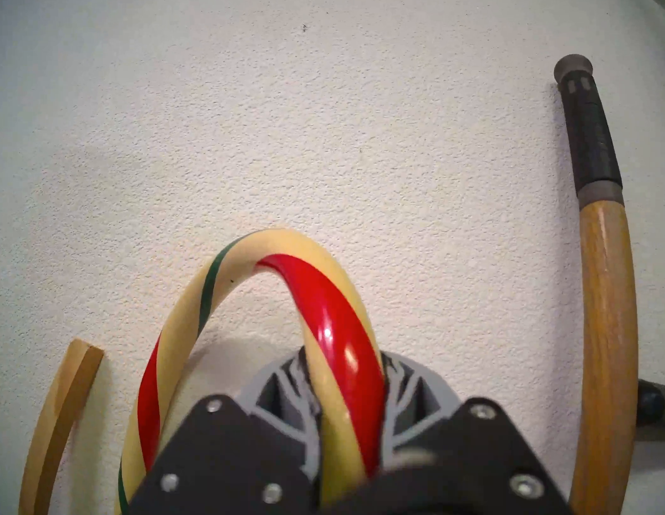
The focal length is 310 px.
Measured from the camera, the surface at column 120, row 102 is 29.4 cm away.
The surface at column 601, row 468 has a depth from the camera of 12.7 cm.
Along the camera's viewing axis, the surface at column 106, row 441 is 20.0 cm out.
